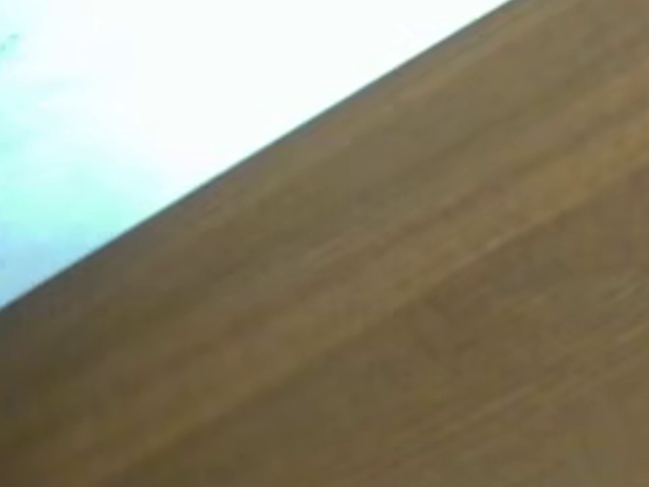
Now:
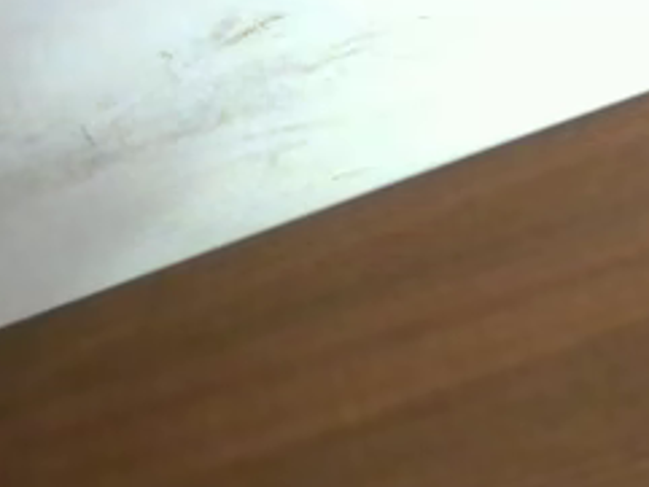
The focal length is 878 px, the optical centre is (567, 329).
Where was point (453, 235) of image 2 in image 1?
[279, 216]
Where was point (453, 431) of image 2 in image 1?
[309, 408]
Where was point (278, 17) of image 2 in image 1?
[17, 37]
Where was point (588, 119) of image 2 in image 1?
[391, 76]
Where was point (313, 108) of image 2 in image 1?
[96, 119]
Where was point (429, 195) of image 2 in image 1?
[250, 180]
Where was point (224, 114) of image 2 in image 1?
[3, 142]
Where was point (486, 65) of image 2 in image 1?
[260, 43]
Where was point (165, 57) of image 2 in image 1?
out of view
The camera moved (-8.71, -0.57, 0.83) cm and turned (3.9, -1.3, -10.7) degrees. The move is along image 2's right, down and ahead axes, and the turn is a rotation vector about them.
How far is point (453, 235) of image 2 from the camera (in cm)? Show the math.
Same point in image 1: (279, 216)
Lens distortion: small
Corrected for the turn = (279, 216) rotated by (-3.9, 1.3, 10.7) degrees = (323, 228)
Parallax in x = 323 - 453 = -130 px
Pixels from centre = 323 - 567 = -244 px
Depth = (focal length · move right - pixels from centre · move ahead) / parallax = (878 · (-8.71) - (-244) · 0.83) / (-130) = (-7647.38 - (-202.52)) / (-130) = -7444.86 / (-130) = 57.3 cm
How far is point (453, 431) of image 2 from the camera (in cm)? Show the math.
Same point in image 1: (309, 408)
Lens distortion: small
Corrected for the turn = (309, 408) rotated by (-3.9, 1.3, 10.7) degrees = (313, 420)
Parallax in x = 313 - 453 = -140 px
Pixels from centre = 313 - 567 = -254 px
Depth = (focal length · move right - pixels from centre · move ahead) / parallax = (878 · (-8.71) - (-254) · 0.83) / (-140) = (-7647.38 - (-210.82)) / (-140) = -7436.56 / (-140) = 53.1 cm
